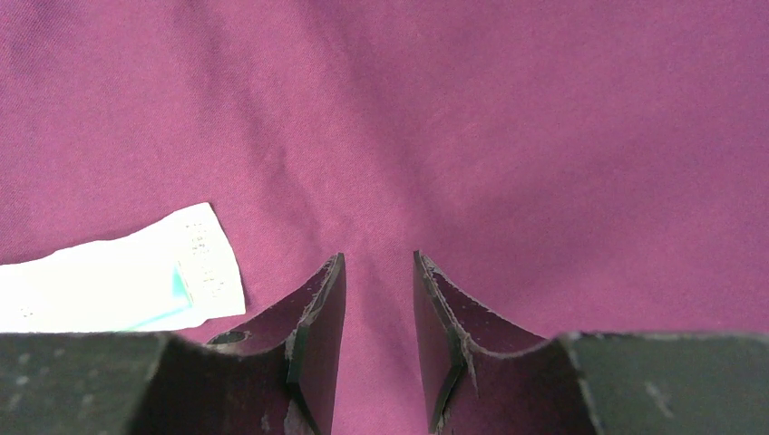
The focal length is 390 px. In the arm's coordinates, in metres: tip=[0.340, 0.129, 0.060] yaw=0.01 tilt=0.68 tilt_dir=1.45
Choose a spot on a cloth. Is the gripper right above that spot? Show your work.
Cloth: at (524, 136)
Spot straight below the gripper: (369, 231)
Offset right in the picture ≈ 0.076 m
Offset up in the picture ≈ 0.046 m
Picture right, in the arm's axes = (cos(yaw), sin(yaw)) = (cos(0.01), sin(0.01)) = (1.000, 0.010)
Picture up, in the arm's axes = (-sin(yaw), cos(yaw)) = (-0.010, 1.000)
Move = offset right * picture right + offset up * picture up = 0.076 * (1.000, 0.010) + 0.046 * (-0.010, 1.000) = (0.076, 0.047) m
Goal = tip + move = (0.340, 0.129) + (0.076, 0.047) = (0.416, 0.176) m
Distance to move = sqrt(0.076^2 + 0.047^2) = 0.089 m
Lined up (within 0.02 m)? 0.089 >= 0.02, so no
